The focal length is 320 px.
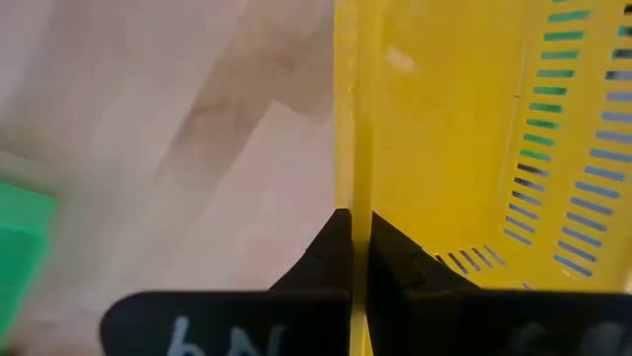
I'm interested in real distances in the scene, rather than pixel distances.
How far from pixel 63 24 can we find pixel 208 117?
0.324ft

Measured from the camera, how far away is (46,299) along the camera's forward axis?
255mm

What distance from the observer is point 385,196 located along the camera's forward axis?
0.206m

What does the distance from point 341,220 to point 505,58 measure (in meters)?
0.178

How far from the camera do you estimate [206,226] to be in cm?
27.3

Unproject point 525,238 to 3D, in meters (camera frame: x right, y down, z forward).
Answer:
(0.145, 0.042, 0.216)

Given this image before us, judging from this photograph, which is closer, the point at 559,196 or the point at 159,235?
the point at 559,196

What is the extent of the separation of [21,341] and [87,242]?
109 mm

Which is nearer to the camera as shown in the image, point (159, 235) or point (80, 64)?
point (80, 64)

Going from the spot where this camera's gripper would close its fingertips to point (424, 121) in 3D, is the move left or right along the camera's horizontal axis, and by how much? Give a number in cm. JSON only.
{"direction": "right", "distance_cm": 5.8}

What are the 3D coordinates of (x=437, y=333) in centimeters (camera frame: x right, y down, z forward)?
(1.7, 2.1, 4.3)

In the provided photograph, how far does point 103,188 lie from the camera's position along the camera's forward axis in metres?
0.234

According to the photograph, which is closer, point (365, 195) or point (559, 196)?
point (365, 195)

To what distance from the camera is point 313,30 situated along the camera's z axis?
0.236m

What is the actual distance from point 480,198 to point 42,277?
33.9cm

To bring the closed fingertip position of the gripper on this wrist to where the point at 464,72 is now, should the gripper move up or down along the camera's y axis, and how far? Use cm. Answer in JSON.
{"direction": "up", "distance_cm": 8.4}

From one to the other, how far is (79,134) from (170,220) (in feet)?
0.292

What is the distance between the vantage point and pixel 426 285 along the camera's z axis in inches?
2.40

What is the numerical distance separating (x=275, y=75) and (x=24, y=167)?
18.3 cm

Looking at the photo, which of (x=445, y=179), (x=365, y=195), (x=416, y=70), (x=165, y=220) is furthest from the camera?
(x=165, y=220)

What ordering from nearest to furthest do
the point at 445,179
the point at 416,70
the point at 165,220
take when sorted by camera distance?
the point at 416,70 → the point at 445,179 → the point at 165,220

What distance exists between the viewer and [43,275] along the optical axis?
247 mm

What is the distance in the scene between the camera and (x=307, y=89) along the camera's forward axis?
252 millimetres

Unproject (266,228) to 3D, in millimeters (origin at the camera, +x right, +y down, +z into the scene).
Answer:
(-45, 47, 292)

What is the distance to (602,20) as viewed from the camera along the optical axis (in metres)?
0.169

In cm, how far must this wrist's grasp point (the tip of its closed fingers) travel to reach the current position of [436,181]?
12.8

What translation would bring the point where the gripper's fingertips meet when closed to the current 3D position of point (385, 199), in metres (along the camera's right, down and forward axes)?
(0.035, -0.005, 0.097)
